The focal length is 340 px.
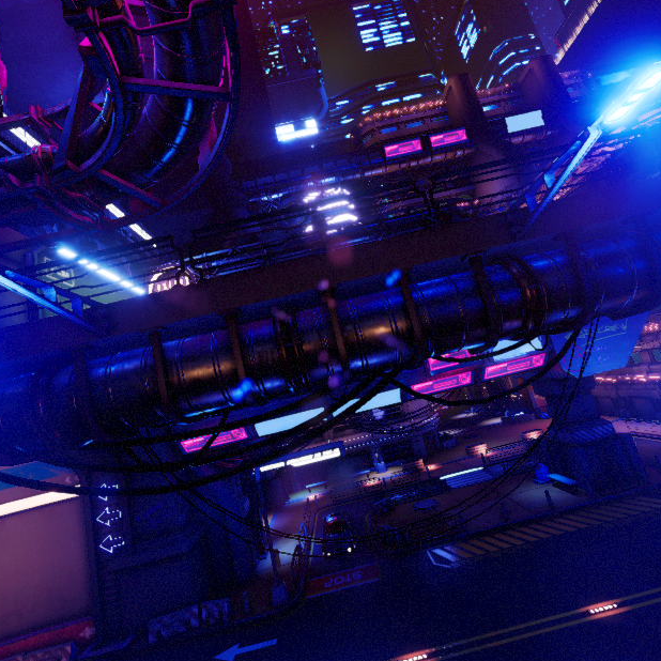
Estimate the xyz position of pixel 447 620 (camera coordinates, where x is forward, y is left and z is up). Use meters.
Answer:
(14.57, -4.91, -12.18)

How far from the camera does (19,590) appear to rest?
19.6 meters

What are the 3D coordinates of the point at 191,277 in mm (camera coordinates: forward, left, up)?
(26565, 10807, 4146)

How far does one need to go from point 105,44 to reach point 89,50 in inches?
13.0

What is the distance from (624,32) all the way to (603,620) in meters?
117

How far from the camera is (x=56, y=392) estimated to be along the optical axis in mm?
6646

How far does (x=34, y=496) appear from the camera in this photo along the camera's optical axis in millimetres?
20831

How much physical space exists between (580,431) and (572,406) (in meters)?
1.66

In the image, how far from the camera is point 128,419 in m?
6.83

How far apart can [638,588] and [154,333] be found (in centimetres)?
2004

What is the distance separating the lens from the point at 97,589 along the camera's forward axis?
19186mm

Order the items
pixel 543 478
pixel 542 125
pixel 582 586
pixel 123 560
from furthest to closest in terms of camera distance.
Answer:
pixel 542 125, pixel 543 478, pixel 123 560, pixel 582 586

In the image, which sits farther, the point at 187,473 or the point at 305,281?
the point at 187,473

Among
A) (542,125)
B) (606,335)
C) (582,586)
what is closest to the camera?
(582,586)

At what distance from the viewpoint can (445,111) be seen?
64290mm

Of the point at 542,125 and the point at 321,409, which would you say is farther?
the point at 542,125

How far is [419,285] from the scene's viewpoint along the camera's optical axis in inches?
285

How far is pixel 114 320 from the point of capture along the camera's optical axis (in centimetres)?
655

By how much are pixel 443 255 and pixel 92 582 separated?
83.1ft

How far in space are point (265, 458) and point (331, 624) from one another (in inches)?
529

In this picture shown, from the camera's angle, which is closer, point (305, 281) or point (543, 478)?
point (305, 281)

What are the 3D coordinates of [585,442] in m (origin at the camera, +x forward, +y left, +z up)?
(23.67, -17.47, -7.64)

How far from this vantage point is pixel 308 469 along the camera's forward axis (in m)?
19.7
